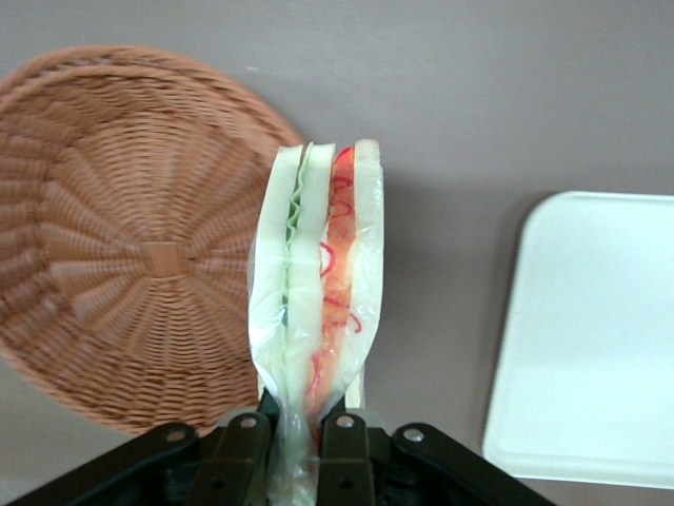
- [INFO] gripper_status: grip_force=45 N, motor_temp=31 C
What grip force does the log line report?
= The log line reports a grip force of 45 N.
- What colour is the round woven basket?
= The basket is a light reddish brown.
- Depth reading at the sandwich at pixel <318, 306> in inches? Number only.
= 5.2
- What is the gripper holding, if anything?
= A wrapped sandwich
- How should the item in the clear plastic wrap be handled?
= Grip it gently to avoid squashing it
